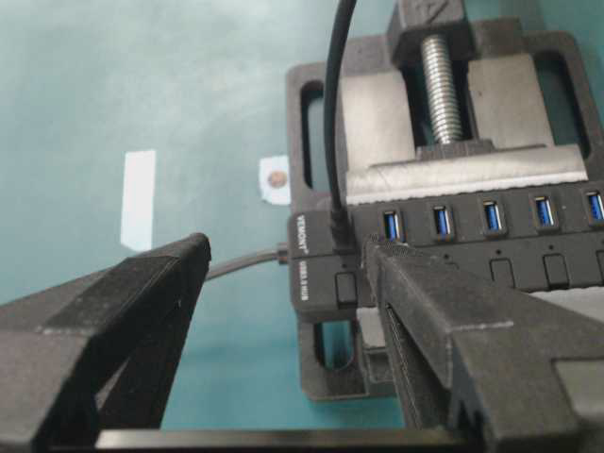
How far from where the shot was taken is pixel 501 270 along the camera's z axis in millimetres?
244

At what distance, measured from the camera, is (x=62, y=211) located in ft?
1.141

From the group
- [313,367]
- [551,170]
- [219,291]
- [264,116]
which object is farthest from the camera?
[264,116]

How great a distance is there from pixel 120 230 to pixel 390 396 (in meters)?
0.170

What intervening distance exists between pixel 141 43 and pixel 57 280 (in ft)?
0.520

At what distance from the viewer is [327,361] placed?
293 millimetres

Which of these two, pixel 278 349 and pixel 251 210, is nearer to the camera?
pixel 278 349

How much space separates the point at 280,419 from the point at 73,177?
184 millimetres

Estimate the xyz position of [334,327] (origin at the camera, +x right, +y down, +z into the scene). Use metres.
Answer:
(0.018, 0.046, 0.301)

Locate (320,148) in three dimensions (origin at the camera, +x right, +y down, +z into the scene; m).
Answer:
(0.012, -0.048, 0.341)

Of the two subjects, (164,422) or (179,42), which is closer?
(164,422)

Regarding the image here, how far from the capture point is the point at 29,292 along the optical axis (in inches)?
13.04

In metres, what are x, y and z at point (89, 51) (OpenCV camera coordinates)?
(-0.134, -0.117, 0.390)

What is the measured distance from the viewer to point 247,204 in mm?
333

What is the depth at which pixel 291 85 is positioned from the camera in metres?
0.349

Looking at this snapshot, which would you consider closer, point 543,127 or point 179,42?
point 543,127

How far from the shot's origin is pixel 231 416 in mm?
290

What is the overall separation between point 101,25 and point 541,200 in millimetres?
296

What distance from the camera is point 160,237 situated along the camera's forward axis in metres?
0.333

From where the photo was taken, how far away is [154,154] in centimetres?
35.4

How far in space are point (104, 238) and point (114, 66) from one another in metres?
0.117

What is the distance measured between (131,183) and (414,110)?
0.539 feet

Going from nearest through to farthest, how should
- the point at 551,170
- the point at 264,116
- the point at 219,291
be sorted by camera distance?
1. the point at 551,170
2. the point at 219,291
3. the point at 264,116
